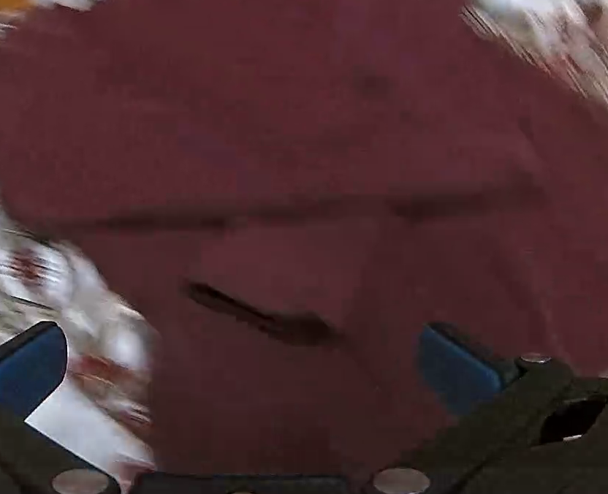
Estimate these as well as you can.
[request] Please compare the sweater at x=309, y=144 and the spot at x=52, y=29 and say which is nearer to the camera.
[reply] the sweater at x=309, y=144
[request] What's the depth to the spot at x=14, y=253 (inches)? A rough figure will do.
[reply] 12 inches
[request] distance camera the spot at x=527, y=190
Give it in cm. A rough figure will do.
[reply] 31 centimetres
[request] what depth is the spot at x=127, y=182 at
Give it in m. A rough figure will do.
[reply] 0.34 metres
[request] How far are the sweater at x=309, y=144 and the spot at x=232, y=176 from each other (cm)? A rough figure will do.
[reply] 6 centimetres
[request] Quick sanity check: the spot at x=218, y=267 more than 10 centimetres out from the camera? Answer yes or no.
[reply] yes
